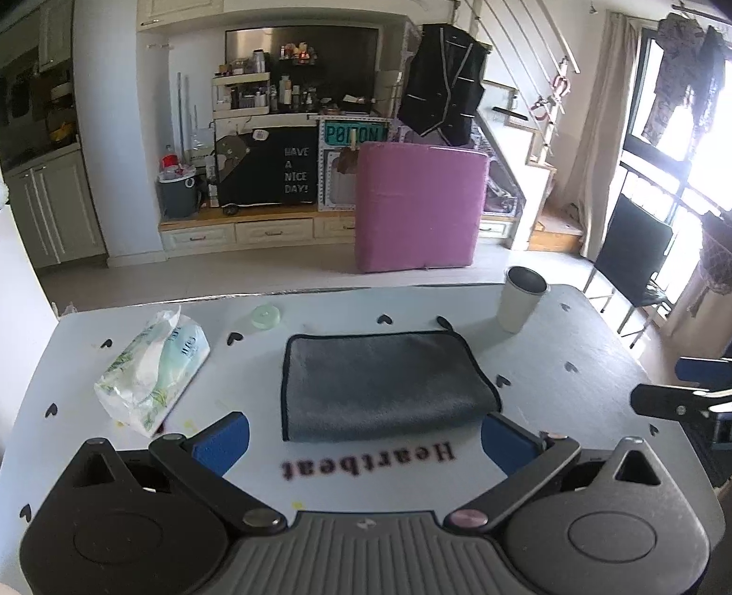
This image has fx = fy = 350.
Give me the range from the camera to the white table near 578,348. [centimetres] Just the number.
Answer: 60
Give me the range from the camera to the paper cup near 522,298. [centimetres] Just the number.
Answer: 56
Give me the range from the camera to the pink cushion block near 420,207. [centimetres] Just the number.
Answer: 191
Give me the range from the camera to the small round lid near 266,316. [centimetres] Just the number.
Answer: 59
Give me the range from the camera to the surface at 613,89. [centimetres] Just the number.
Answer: 194
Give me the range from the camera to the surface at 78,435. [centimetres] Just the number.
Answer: 35
